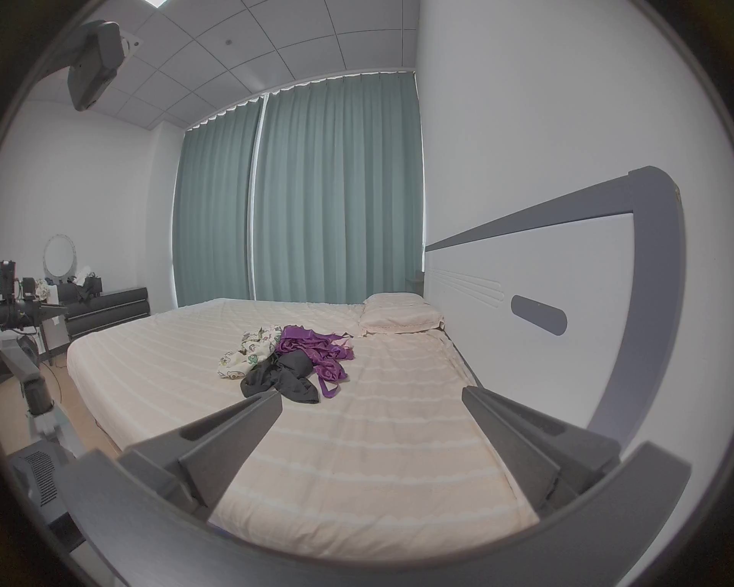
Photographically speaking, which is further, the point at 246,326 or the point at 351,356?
the point at 246,326

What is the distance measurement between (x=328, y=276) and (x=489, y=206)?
5.359 ft

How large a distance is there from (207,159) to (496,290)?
131.38 inches

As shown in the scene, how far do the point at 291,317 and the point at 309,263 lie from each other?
852 mm

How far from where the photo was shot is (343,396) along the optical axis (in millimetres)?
489

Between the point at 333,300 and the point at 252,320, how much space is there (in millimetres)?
935

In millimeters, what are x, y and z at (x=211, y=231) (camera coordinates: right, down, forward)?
(-1931, -774, 2017)

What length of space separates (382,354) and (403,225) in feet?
4.588

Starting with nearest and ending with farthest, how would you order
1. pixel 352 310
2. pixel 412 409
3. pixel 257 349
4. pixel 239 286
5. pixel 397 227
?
pixel 412 409 → pixel 257 349 → pixel 352 310 → pixel 397 227 → pixel 239 286

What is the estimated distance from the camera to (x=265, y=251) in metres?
1.969

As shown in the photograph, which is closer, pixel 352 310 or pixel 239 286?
pixel 352 310

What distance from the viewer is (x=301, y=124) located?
5.531 feet

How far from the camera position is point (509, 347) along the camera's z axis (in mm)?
352

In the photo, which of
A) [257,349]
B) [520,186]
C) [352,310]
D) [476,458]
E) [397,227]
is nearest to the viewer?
[476,458]

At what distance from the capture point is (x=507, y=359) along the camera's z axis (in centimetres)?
35.7

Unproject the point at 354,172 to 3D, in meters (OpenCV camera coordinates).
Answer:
(-0.117, -1.170, 1.730)

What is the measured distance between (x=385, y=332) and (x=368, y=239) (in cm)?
114.6

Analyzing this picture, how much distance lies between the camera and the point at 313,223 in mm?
1858

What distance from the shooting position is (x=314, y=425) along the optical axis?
0.383 metres

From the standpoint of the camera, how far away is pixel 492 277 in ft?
1.473

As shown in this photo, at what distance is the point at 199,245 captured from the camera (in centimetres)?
207.3

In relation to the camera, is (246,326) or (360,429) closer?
(360,429)

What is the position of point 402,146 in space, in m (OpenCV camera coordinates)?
(0.347, -1.425, 1.626)
